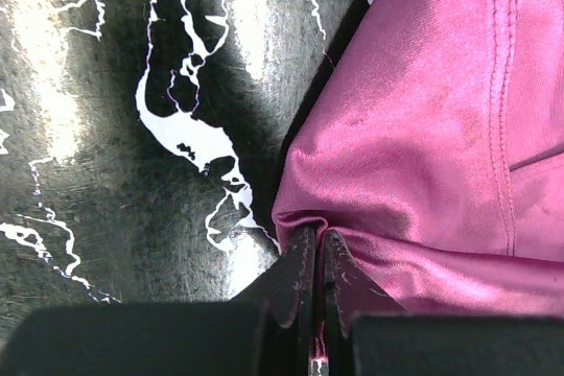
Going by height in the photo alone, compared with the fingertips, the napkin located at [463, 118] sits higher.
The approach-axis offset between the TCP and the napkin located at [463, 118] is 3.1 cm.
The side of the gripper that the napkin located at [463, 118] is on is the right.
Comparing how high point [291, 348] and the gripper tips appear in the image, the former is lower.
